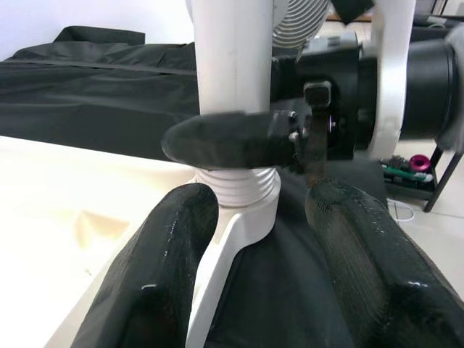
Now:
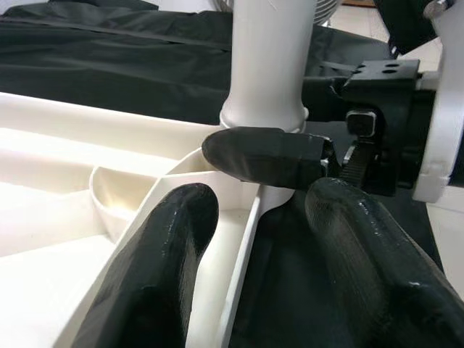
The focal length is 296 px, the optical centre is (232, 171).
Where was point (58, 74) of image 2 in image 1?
[57, 110]
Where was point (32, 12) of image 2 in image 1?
[38, 53]
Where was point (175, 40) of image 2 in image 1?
[166, 71]
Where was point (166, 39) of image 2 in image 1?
[157, 71]
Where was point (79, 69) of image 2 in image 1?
[76, 105]
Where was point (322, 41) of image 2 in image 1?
hidden
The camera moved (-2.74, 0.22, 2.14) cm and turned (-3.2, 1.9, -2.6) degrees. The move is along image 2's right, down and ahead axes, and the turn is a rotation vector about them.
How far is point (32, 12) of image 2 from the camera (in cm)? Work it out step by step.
Same point in image 1: (38, 53)
Lens distortion: small
Corrected for the turn = (38, 53) rotated by (3.2, -1.9, 2.6) degrees = (25, 21)
Shift in y = 21 - 12 = 9 px, too small to triangulate
Depth by eye ≈ 46.1 cm
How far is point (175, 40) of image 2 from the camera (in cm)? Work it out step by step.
Same point in image 1: (166, 71)
Lens distortion: small
Corrected for the turn = (166, 71) rotated by (3.2, -1.9, 2.6) degrees = (159, 48)
Shift in x = 159 - 175 = -16 px
Pixels from centre = 159 - 232 = -73 px
Depth = (focal length × move right - pixels from centre × move ahead) / shift = (296 × (-2.74) - (-73) × 2.14) / (-16) = (-811.04 - (-156.22)) / (-16) = -654.82 / (-16) = 40.9 cm
